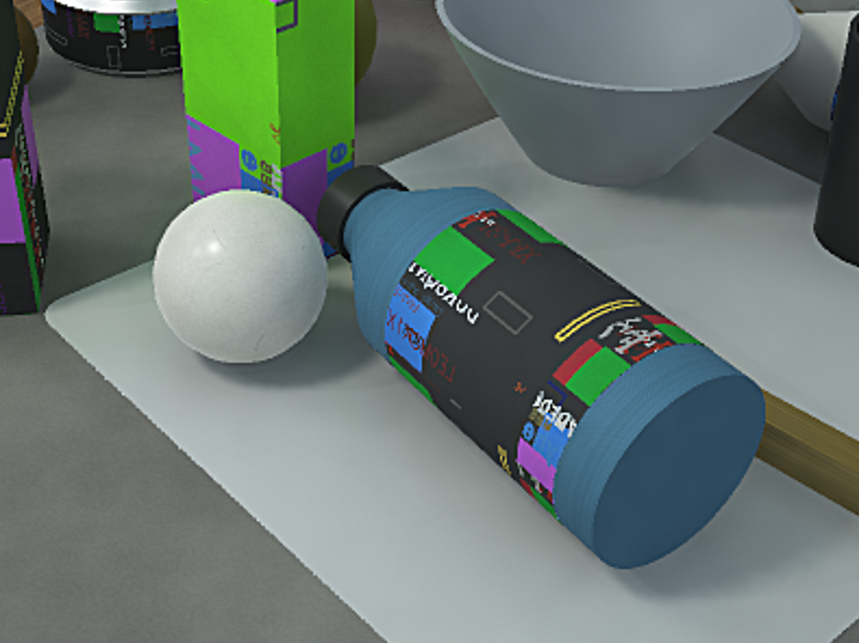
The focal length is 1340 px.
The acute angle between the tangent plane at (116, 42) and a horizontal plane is 90°.
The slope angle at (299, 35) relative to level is 90°.
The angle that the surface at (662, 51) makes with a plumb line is 33°.
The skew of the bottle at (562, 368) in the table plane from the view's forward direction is 37°.
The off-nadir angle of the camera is 53°.
